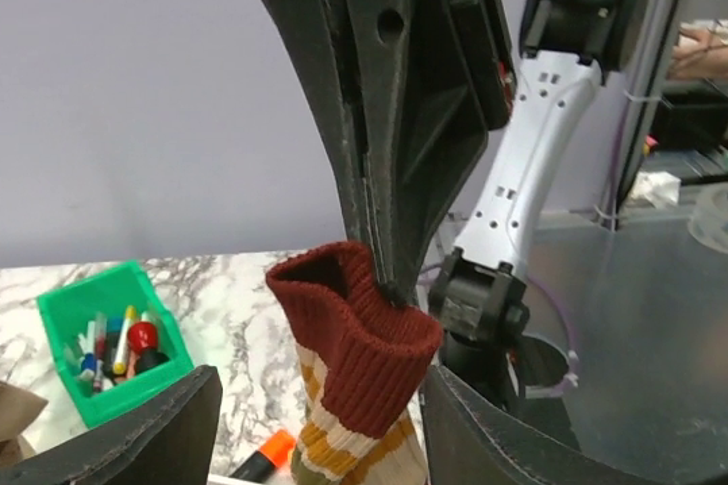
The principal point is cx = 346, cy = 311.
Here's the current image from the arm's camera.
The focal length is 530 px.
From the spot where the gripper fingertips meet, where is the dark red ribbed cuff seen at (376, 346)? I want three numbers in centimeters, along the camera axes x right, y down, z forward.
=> (1.6, -0.9, 0.7)
